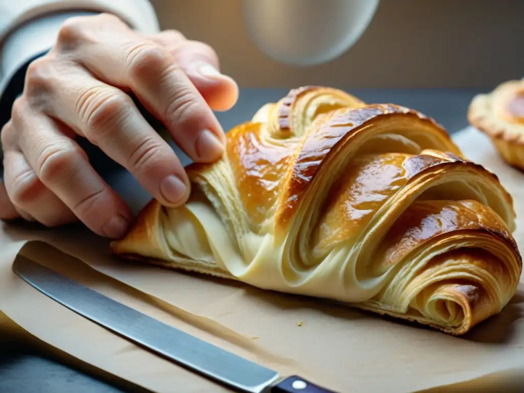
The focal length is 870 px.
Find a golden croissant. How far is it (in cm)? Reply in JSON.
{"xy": [343, 212], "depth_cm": 38.8}
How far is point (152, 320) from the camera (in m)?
0.39
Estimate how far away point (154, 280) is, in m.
0.42
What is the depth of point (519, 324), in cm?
38.1
